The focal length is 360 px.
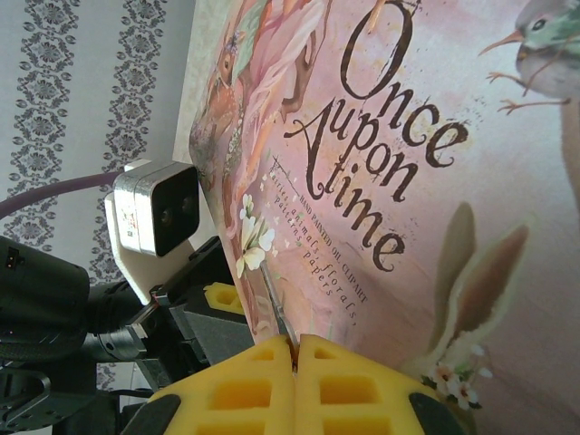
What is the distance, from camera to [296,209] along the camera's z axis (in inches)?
4.87

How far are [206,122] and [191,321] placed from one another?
0.111 metres

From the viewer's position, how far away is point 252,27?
0.169m

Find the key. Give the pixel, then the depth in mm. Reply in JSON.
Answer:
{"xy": [279, 319], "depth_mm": 126}

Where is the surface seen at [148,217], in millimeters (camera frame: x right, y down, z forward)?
(-70, -2, 176)

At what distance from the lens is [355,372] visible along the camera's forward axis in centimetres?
7.2

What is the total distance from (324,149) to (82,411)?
436 millimetres

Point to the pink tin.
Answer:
(408, 181)

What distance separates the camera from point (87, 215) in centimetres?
64.9

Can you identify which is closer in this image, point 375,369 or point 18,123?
point 375,369

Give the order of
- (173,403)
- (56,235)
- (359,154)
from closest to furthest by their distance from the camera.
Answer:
(173,403) < (359,154) < (56,235)

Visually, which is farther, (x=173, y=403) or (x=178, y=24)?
(x=178, y=24)

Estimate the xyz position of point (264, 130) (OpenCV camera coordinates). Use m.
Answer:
(-0.011, -0.037, 0.146)

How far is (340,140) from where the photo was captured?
109 mm

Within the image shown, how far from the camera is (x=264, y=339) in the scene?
5.22 inches

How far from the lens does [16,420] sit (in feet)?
0.765

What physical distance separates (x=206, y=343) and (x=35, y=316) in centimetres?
10.3

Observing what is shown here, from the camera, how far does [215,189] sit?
18.5 cm

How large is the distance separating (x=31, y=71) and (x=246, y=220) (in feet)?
2.042
